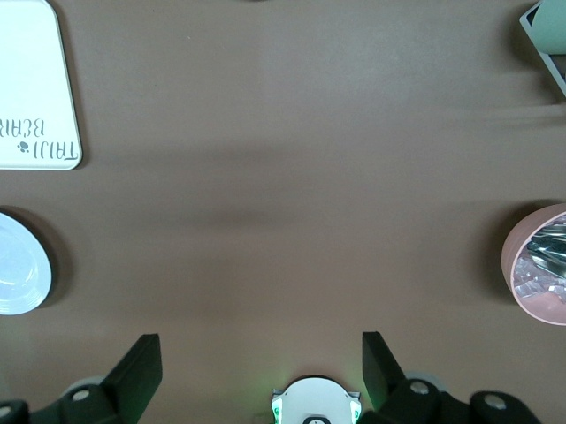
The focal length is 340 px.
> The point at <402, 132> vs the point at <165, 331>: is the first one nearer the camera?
yes
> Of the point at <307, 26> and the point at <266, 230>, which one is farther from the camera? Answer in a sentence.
The point at <266, 230> is the more distant one.
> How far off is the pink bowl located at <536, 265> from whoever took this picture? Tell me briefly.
Somewhere near 559 millimeters.
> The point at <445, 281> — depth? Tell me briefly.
618 millimeters from the camera.
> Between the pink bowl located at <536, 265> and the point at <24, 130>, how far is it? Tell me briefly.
Roughly 890 millimeters in a straight line.
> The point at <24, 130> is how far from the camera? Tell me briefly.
578 millimeters or so.
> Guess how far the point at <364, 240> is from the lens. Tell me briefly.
Roughly 604 millimeters.
